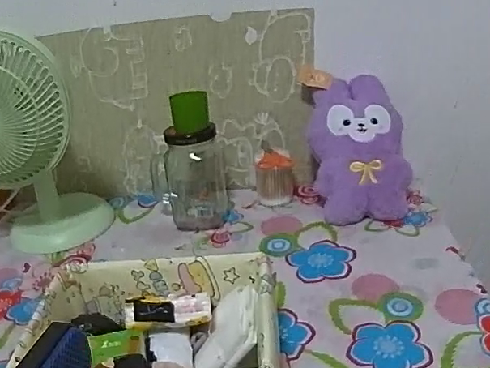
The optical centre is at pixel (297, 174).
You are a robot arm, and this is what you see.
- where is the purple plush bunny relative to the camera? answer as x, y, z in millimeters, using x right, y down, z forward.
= (83, -77, 685)
